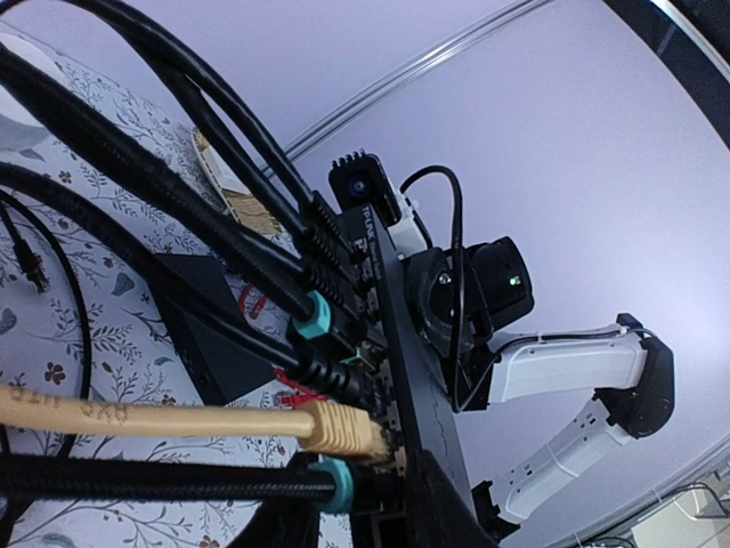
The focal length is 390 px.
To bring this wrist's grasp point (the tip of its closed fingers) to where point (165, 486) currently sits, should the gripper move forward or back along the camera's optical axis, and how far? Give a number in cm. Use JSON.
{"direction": "back", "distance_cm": 4.8}

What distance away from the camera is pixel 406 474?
87mm

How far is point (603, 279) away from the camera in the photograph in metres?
0.642

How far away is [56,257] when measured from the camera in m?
0.252

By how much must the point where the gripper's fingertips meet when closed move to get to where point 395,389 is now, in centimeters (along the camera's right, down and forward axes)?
(1.0, -1.6, 1.9)

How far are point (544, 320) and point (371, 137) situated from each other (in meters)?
0.520

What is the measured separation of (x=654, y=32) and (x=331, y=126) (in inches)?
92.12

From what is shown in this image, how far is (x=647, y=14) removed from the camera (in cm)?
155.7

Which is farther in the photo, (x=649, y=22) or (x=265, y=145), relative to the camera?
(x=649, y=22)

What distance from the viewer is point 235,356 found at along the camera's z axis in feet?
1.205

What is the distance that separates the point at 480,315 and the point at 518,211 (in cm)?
53.1

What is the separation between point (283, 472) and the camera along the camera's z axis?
66 millimetres

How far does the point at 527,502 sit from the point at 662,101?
2.709ft

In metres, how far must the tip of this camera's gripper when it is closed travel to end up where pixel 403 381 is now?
0.030

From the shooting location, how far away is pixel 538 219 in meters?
0.693

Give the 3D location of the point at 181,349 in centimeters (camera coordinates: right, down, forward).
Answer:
(-16.7, 7.5, 33.1)

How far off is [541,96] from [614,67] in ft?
0.668

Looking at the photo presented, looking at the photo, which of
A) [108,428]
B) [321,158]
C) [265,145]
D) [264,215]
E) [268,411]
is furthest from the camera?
[321,158]

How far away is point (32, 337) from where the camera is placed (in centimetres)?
19.9

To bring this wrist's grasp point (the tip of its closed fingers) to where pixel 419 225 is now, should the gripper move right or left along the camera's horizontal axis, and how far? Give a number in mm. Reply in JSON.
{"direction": "right", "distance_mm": 42}

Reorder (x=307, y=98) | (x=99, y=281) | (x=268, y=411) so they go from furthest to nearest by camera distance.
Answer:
(x=307, y=98) → (x=99, y=281) → (x=268, y=411)

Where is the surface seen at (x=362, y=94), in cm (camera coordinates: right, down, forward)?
(0.1, -38.6, 80.3)

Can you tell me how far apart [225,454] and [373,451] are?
27.8cm

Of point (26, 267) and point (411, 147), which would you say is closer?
point (26, 267)

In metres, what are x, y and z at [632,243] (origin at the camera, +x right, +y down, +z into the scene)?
(0.525, -0.048, 0.628)

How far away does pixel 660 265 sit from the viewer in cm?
60.3

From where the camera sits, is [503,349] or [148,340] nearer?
[148,340]
